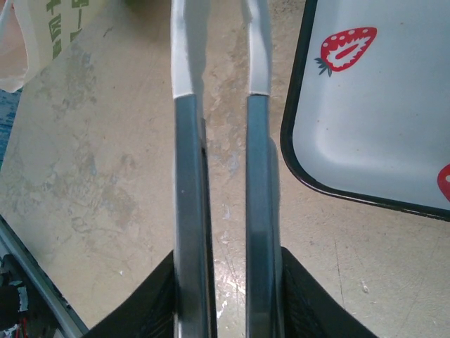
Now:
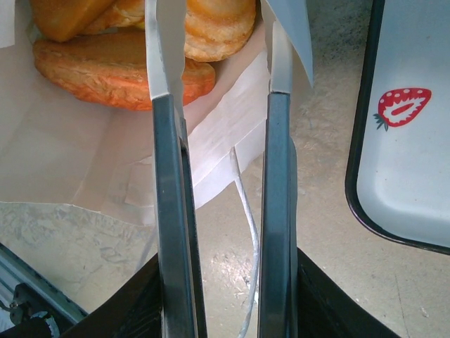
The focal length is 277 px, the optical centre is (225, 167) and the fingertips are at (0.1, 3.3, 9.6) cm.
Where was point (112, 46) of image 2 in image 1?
out of view
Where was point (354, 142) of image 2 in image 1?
[291, 88]
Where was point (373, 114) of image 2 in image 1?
[315, 58]
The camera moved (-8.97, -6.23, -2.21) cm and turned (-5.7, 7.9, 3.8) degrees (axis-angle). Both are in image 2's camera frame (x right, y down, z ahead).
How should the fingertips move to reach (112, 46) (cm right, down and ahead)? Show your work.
Match in image 1: out of view, so can't triangulate
Depth by eye ≈ 19.4 cm
Right of the camera ≈ -8.0 cm
Down from the camera ≈ -8.6 cm
From the fingertips = (right, down, depth) - fingertips = (-8.0, -8.6, 19.4) - (0.1, 3.3, 9.6) = (-8.1, -11.9, 9.8) cm
Between the fingers? no
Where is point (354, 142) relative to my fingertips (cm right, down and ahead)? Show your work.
Match in image 1: (291, 88)
Lens distortion: small
With the camera's turn undone = (291, 88) rotated by (5.7, -7.9, -3.8) degrees = (247, 56)
Disparity in x = 247 - 354 = -107 px
Pixels from centre = 247 - 225 = 22 px
Depth = (focal length × move right - pixels from centre × move ahead) / disparity = (277 × (-8.97) - 22 × (-2.21)) / (-107) = (-2484.69 - (-48.62)) / (-107) = -2436.07 / (-107) = 22.8 cm
Right of the camera = (x - centre x) × depth / focal length = (354 - 225) × 22.8 / 277 = 10.6 cm
Down from the camera = (y - centre y) × depth / focal length = (142 - 167) × 22.8 / 277 = -2.1 cm
From the fingertips = (right, down, depth) - fingertips = (10.6, -2.1, 22.8) - (0.1, 3.3, 9.6) = (10.5, -5.4, 13.2) cm
Between the fingers? no
